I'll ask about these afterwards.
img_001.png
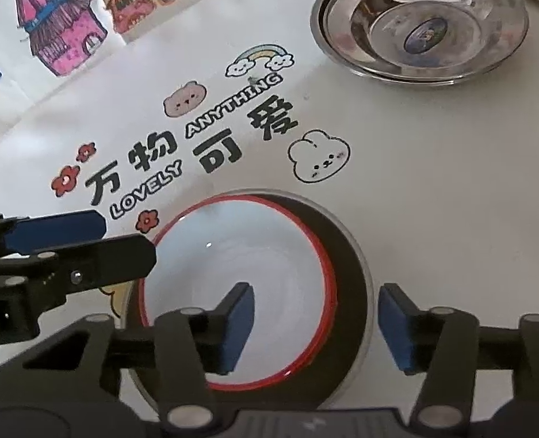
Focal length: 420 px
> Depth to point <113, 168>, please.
33.0 cm
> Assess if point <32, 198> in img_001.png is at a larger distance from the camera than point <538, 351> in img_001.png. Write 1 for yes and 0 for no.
1
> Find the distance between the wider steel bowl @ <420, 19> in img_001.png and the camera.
30.2 cm
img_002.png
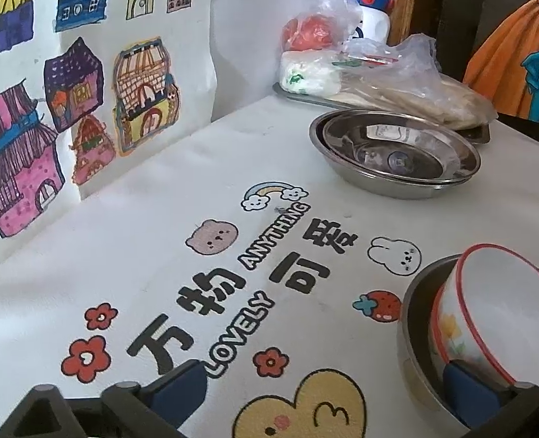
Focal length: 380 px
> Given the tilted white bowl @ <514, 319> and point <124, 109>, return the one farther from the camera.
Point <124, 109>
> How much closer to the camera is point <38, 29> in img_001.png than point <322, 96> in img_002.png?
14.4 cm
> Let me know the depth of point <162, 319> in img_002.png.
21.3 cm
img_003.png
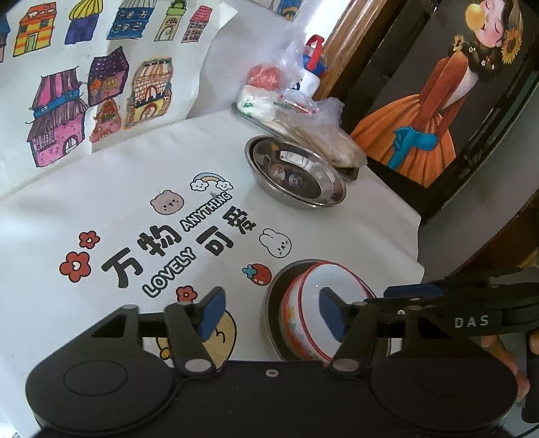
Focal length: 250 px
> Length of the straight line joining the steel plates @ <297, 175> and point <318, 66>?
31.4 cm
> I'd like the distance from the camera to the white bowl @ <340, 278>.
20.8 cm
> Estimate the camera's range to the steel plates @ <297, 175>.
40.0 cm
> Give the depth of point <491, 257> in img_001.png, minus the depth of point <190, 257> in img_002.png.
-4.0 cm
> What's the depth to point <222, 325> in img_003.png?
20.5 cm
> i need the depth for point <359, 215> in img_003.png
42.5 cm
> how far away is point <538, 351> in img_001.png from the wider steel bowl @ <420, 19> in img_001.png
30.7 cm
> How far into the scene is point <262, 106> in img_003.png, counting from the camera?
44.3 cm
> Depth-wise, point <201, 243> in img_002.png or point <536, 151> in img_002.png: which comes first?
Point <201, 243> in img_002.png
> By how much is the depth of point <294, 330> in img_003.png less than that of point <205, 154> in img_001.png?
14.3 cm
